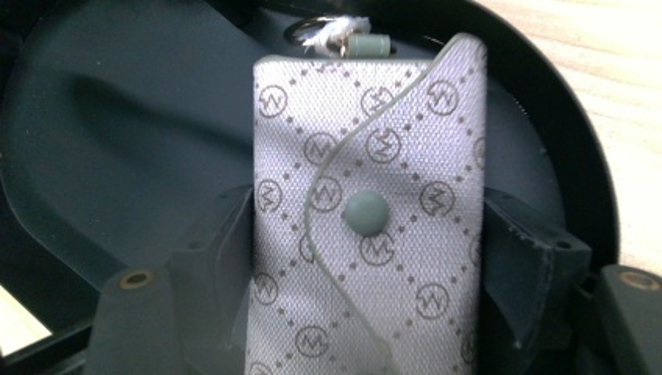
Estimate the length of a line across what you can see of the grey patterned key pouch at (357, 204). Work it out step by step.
True size ≈ 5.0 cm
Edges: (255, 201), (481, 208)
Size in the image = √((481 − 255)² + (208 − 201)²) = 226 px
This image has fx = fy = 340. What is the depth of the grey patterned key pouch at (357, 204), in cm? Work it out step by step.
Distance from the camera = focal length × true size ÷ size in the image = 340 × 5.0 ÷ 226 = 7.5 cm
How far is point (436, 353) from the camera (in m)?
0.072
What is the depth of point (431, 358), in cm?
7.2
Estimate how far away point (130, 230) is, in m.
0.154
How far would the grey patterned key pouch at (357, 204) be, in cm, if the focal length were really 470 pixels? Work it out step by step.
Distance from the camera = focal length × true size ÷ size in the image = 470 × 5.0 ÷ 226 = 10.4 cm
